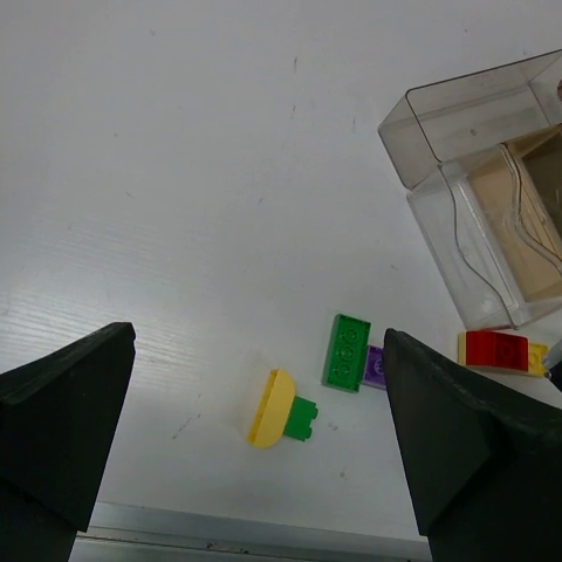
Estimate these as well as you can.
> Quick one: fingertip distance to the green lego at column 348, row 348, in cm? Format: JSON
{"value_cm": 27.2}
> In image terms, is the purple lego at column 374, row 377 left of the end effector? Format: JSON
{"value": false}
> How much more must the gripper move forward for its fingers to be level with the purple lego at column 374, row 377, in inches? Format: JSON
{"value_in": 4.4}
